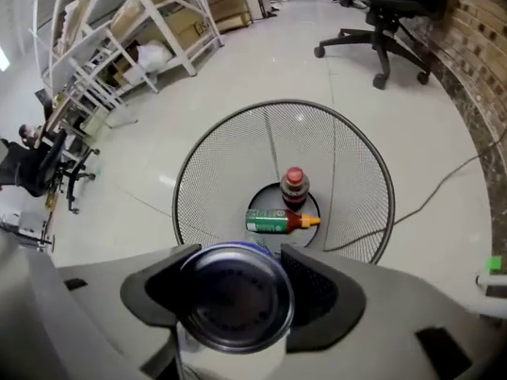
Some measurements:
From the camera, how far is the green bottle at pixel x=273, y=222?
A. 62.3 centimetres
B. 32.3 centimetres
B
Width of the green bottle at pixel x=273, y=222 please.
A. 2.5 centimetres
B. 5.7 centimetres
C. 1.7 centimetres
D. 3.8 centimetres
B
